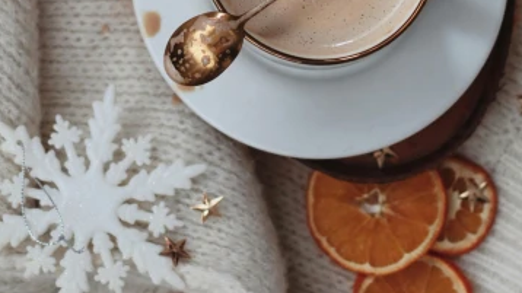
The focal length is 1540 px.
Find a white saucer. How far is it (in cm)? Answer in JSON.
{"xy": [379, 76], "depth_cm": 59.8}
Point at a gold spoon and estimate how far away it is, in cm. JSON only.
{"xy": [226, 31], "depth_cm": 55.4}
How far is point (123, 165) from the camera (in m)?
0.62
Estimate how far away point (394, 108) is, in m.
0.60
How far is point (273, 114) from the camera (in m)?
0.60
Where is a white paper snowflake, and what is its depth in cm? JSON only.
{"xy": [89, 206], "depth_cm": 62.2}
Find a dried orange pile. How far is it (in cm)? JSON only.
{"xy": [407, 257], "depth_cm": 64.8}
